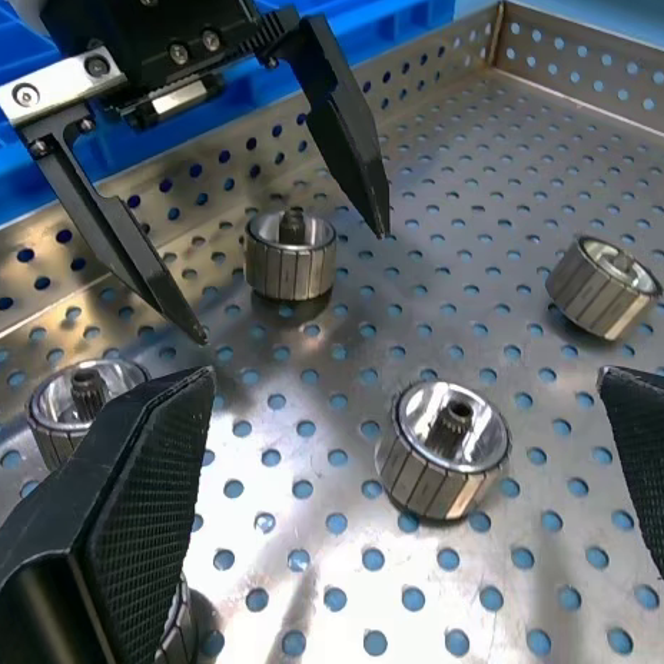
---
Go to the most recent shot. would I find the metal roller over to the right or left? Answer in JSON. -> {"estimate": "right"}
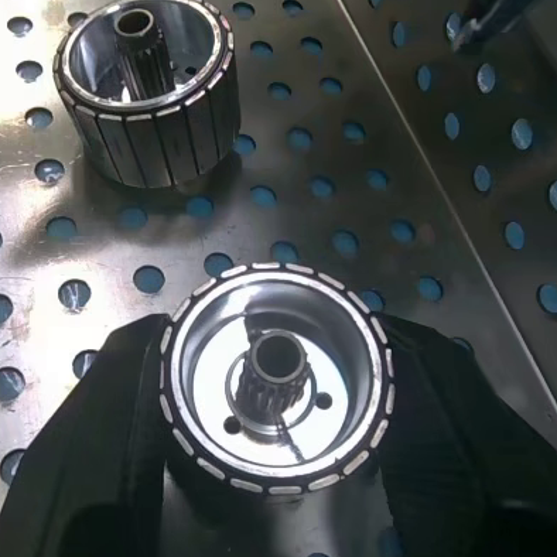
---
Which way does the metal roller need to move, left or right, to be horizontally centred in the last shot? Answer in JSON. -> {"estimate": "right"}
